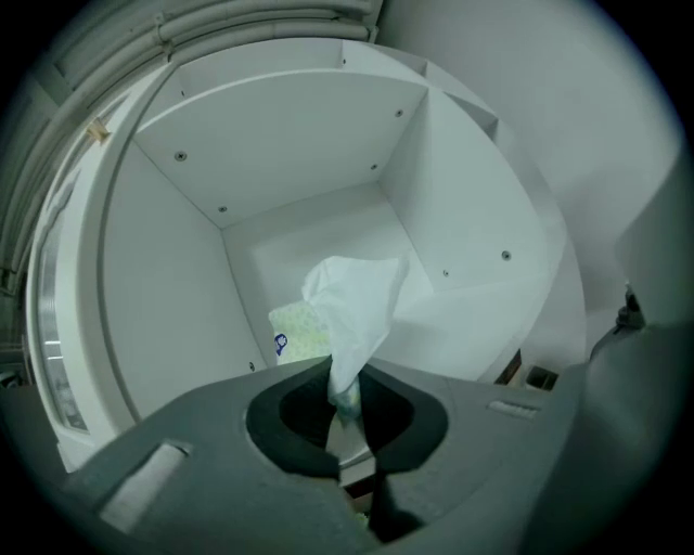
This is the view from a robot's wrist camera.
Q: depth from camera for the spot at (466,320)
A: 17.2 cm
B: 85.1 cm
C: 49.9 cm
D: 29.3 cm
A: A
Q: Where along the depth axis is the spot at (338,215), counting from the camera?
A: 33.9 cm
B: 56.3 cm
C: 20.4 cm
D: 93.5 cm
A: A
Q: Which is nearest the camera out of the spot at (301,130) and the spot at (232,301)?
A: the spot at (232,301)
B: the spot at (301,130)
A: B
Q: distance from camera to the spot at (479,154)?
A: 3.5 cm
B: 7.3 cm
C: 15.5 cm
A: C
